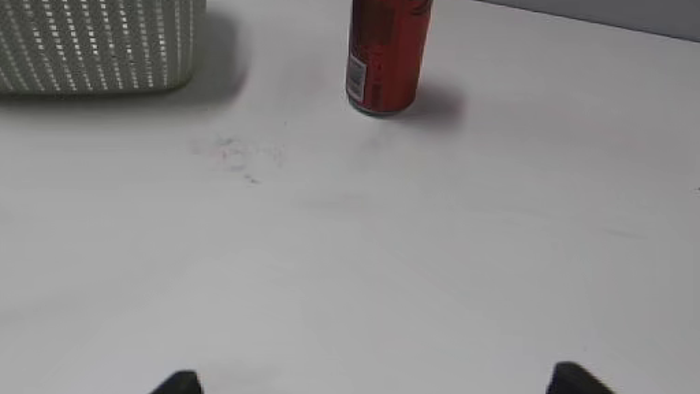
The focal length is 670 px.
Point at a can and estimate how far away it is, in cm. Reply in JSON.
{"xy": [386, 41], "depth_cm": 45.7}
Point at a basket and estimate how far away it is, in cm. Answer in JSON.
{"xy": [75, 36], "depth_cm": 43.4}
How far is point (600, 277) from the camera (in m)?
0.427
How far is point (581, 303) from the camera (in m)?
0.413
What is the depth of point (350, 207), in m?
0.444
